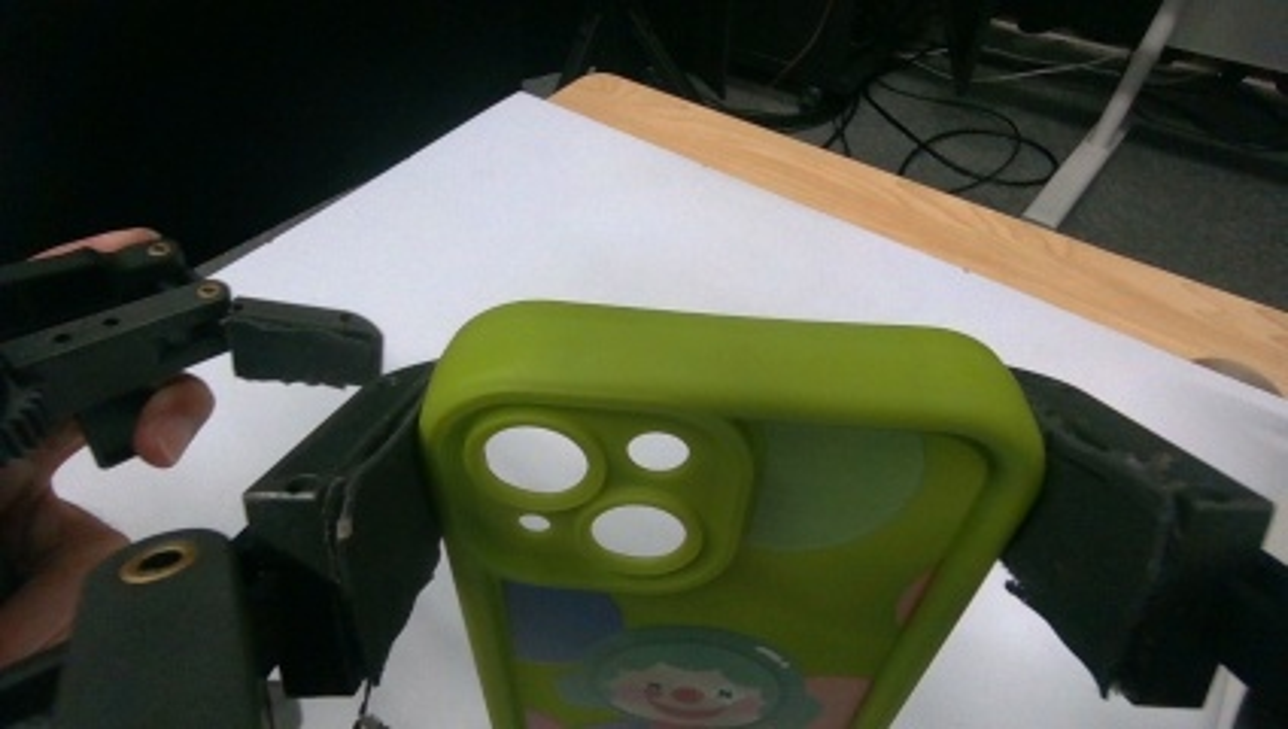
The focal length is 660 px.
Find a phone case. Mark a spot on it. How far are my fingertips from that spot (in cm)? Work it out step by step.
Where the fingertips would meet: at (695, 401), depth: about 11.2 cm
Phone case: at (736, 490), depth: about 7.7 cm
Forward = object depth - fingertip depth = 7.7 - 11.2 = -3.5 cm
Right of the fingertips: about 0.2 cm
Down from the fingertips: about 0.8 cm
Distance = sqrt(forward^2 + right^2 + down^2) = sqrt((-3.5)^2 + 0.2^2 + 0.8^2) = 3.6 cm
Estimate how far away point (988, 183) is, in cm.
148.6
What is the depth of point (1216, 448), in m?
0.320
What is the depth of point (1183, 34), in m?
1.305
